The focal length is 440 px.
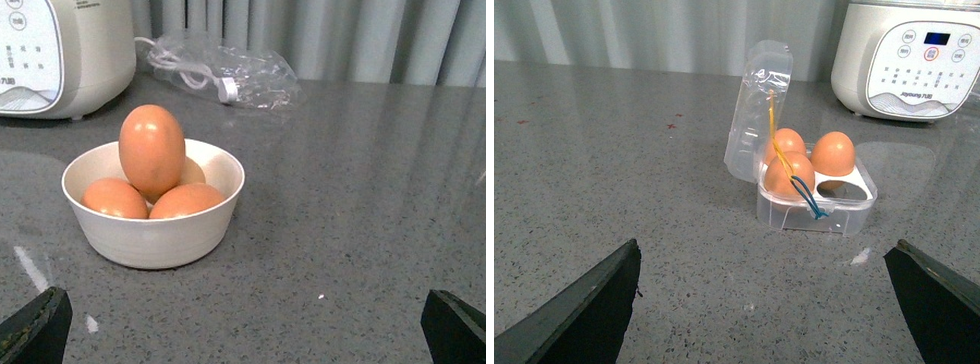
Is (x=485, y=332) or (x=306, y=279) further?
(x=306, y=279)

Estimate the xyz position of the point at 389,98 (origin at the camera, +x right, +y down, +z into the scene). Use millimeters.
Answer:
(204, -116, 635)

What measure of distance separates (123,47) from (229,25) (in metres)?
0.206

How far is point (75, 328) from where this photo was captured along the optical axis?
0.730ft

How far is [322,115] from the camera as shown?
0.555 meters

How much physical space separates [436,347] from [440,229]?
0.260 metres

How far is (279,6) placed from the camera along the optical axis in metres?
0.667

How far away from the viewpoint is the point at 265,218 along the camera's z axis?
333 millimetres

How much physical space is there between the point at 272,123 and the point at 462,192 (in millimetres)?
214

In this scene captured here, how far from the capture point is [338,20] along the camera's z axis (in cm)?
69.0

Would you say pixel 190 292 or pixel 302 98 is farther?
pixel 302 98

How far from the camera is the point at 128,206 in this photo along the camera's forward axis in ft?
0.860

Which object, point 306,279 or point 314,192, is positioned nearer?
point 306,279

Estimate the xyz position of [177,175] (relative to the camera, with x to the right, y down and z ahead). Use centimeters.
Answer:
(-4.3, -0.4, 27.9)

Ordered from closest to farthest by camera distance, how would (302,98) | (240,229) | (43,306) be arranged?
(43,306), (240,229), (302,98)

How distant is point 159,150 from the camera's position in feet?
0.872

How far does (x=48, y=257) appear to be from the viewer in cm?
27.1

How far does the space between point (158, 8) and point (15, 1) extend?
303mm

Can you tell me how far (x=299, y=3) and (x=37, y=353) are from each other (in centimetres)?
67.7

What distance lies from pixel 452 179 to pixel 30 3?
16.58 inches

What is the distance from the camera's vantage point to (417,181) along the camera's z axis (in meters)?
0.406

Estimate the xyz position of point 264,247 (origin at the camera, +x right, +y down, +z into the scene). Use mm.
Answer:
(14, 45, 299)

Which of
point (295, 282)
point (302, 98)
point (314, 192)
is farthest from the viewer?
point (302, 98)
